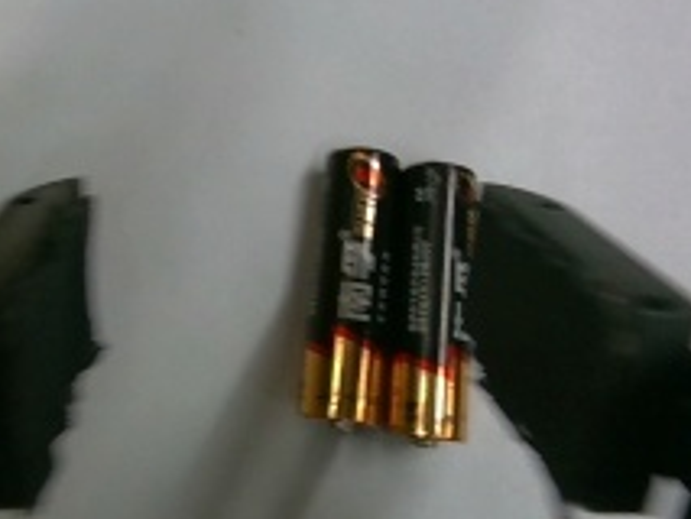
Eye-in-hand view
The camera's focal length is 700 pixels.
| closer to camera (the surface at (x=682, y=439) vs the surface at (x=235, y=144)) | The surface at (x=682, y=439). |
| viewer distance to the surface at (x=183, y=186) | 13.4 centimetres. |
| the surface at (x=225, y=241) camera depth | 13.4 centimetres. |
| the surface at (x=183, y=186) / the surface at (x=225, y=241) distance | 1.4 centimetres. |
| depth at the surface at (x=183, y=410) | 12.7 centimetres. |
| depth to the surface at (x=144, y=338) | 12.8 centimetres. |
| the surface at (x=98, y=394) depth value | 12.4 centimetres. |
